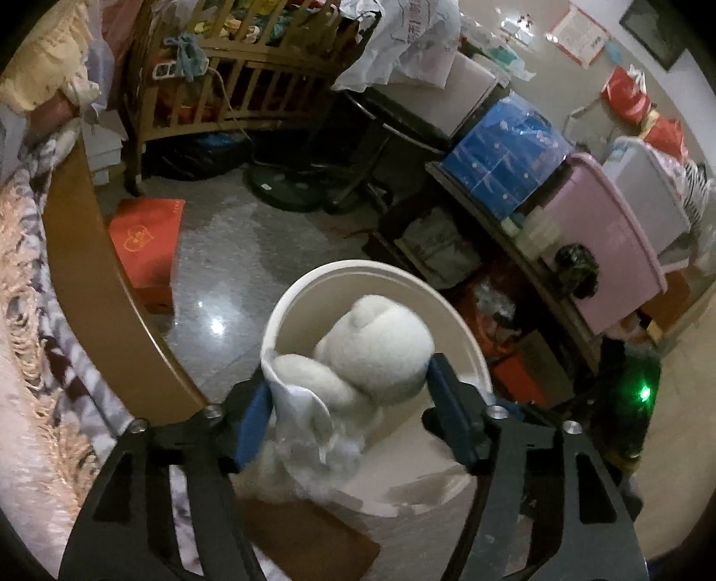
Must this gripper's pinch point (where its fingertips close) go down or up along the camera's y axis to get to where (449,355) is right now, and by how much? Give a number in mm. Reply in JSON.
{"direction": "down", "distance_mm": 50}

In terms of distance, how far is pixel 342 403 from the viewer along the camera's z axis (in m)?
0.117

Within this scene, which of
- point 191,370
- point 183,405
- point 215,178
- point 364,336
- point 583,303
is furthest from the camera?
point 215,178

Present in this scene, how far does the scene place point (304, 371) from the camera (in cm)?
11.6

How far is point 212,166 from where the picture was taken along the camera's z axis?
2.802 ft

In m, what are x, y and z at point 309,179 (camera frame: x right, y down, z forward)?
(-0.195, -0.492, 1.131)

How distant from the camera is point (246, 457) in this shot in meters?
0.068

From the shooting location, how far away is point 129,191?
673 mm

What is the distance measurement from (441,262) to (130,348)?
0.913 metres

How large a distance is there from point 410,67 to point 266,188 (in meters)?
0.700

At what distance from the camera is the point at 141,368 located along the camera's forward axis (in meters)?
0.141

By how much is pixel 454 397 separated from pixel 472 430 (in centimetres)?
1.7

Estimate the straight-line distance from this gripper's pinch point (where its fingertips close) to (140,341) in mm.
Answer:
153

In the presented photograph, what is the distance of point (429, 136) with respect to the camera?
32.12 inches

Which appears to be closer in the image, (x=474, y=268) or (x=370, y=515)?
(x=370, y=515)

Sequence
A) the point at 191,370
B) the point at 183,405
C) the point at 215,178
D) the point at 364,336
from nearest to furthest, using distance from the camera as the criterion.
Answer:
1. the point at 364,336
2. the point at 183,405
3. the point at 191,370
4. the point at 215,178

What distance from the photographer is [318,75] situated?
86.0cm

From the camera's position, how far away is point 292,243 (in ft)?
3.070

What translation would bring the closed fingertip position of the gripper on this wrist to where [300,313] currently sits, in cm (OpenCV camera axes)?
(-5.1, -1.4, 13.2)

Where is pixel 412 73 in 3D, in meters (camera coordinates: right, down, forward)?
(0.203, -0.754, 0.715)

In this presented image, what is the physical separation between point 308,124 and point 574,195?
1.112 metres

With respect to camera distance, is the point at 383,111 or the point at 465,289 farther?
the point at 465,289

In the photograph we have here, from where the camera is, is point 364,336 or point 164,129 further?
point 164,129

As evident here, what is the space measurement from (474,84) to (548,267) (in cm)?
72.5

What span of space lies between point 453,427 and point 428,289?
27.0 cm

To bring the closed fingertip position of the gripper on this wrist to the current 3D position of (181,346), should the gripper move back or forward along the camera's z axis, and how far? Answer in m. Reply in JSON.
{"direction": "forward", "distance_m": 0.436}

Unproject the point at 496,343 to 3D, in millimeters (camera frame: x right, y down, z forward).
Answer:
(474, 170, 821)
